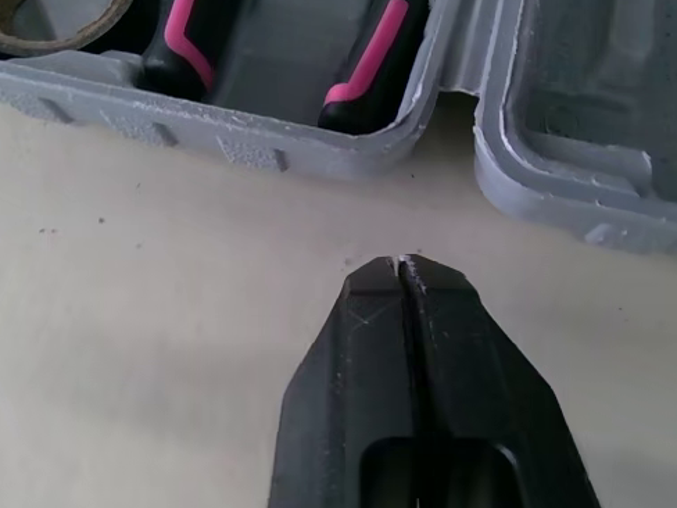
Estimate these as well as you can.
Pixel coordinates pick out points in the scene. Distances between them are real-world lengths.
Say how far the spot at 443,244 is from the spot at 669,449. Tell me briefly. Answer: Just about 5.6 centimeters.
What's the range from the camera to the spot at 325,104? Answer in a sentence. Answer: It's about 10.8 centimeters away.
What's the depth of the spot at 669,449 in this frame? Tell me briefly. Answer: Estimated at 10.0 centimeters.
